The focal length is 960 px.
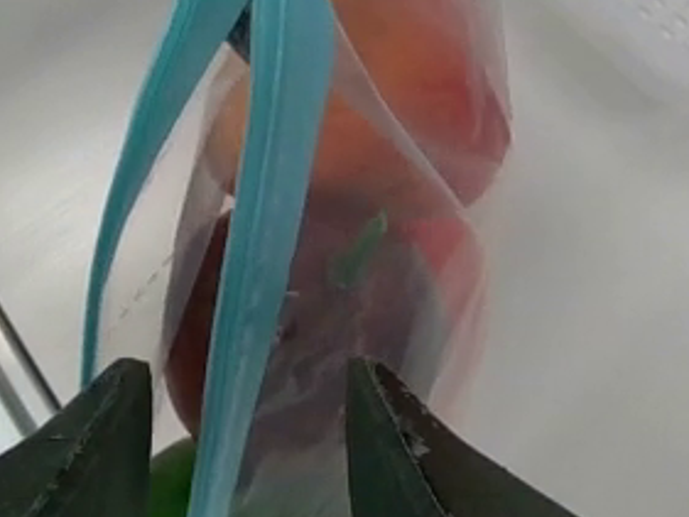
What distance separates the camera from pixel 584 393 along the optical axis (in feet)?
1.491

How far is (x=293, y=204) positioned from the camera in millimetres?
143

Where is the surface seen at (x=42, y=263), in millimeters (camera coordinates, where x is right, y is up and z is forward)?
(-158, -3, 492)

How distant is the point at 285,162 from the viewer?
14.0 cm

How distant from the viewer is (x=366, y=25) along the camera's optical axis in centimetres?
18.0

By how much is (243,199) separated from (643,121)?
0.390m

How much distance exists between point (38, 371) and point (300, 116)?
0.375 m

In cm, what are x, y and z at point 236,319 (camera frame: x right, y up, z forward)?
(-1.6, -0.9, 14.5)

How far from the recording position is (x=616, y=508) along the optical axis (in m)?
0.439

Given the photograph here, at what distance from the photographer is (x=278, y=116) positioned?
0.138 m

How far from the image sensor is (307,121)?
0.141m

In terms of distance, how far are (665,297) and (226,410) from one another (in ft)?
1.173

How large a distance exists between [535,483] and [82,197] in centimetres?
27.0

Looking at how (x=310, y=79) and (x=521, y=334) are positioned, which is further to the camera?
(x=521, y=334)

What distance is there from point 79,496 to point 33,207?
0.439m

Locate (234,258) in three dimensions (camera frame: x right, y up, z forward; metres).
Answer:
(-0.017, 0.000, 0.143)

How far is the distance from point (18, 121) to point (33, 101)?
0.045 ft

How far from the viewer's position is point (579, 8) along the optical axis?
403 mm

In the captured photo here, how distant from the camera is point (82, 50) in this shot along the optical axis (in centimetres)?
52.8
